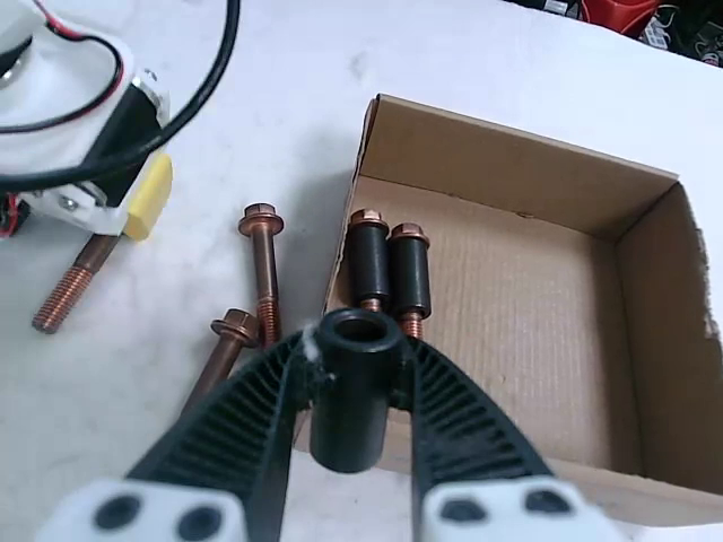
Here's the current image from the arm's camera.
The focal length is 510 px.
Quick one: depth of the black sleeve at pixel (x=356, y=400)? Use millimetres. 123
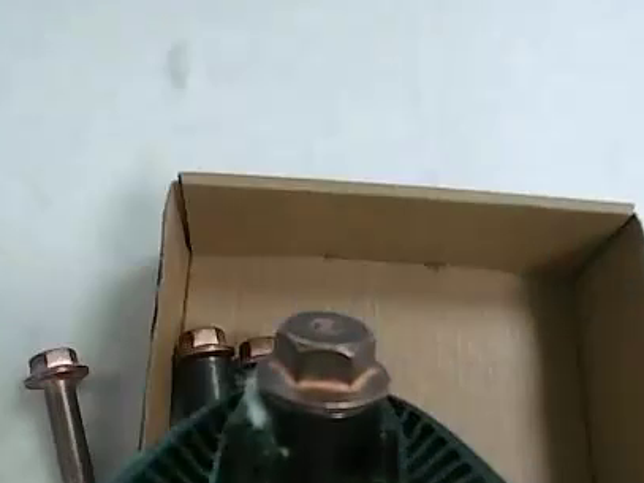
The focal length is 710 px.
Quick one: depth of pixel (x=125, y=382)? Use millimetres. 247
